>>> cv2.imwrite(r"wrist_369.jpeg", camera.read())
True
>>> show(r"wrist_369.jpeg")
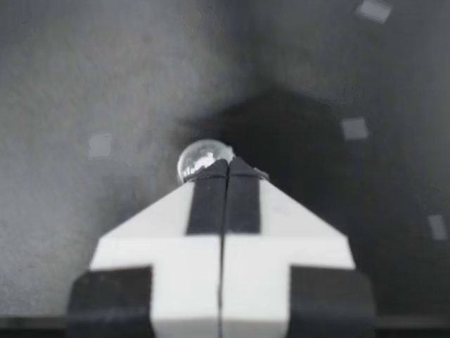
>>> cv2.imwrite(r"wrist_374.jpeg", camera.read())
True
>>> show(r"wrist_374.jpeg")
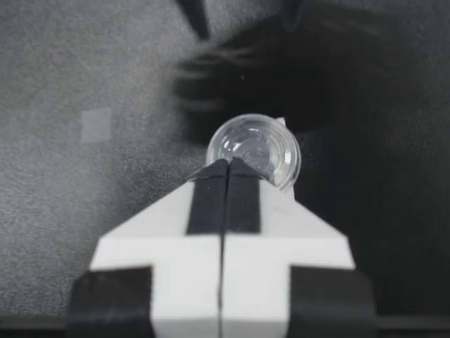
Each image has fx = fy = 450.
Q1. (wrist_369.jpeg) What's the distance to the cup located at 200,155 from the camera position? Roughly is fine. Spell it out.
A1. Thirty-eight centimetres.

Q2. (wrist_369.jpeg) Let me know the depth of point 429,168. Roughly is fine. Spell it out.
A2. Thirty-seven centimetres.

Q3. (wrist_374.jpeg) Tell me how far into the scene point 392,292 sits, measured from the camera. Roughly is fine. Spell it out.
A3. Twenty-two centimetres.

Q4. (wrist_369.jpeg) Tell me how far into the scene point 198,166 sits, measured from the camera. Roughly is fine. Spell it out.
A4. Thirty-seven centimetres.

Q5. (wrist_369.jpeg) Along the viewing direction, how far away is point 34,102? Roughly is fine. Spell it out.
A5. Forty-two centimetres.

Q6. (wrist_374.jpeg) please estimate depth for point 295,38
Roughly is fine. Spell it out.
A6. Twenty-seven centimetres.

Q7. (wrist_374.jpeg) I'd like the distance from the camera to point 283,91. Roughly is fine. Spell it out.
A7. Twenty-six centimetres.

